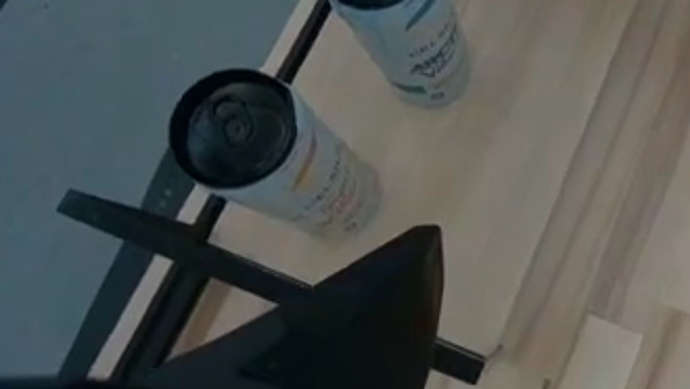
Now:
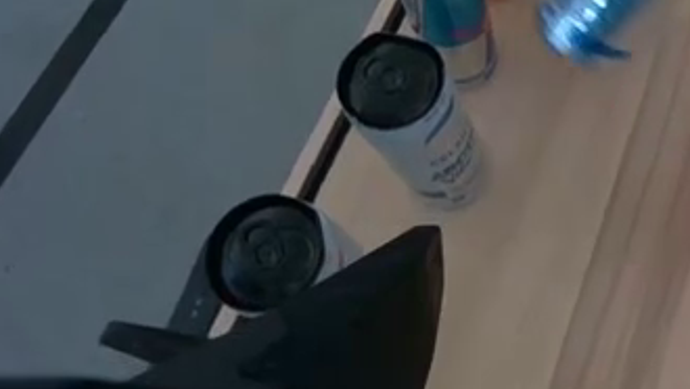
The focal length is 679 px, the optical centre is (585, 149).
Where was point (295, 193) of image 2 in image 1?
[274, 72]
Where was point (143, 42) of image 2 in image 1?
out of view
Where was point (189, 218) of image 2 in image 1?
[160, 112]
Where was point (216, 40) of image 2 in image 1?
out of view
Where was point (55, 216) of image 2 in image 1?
[19, 101]
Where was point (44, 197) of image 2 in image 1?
[8, 81]
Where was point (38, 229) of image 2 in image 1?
[2, 113]
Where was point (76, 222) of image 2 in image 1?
[42, 109]
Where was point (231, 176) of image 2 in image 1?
[204, 72]
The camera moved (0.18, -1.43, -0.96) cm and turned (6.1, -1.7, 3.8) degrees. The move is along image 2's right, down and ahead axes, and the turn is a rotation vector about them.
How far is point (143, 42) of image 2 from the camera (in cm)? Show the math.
Match in image 1: out of view, so can't triangulate
Depth by eye ≈ 149.0 cm
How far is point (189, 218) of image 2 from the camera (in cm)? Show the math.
Match in image 1: (160, 112)
Lens distortion: small
With the camera's turn undone = (160, 112) rotated by (-6.1, 1.7, -3.8) degrees = (188, 211)
Shift in y = 211 - 218 = -7 px, too small to triangulate
Depth by eye ≈ 134.1 cm
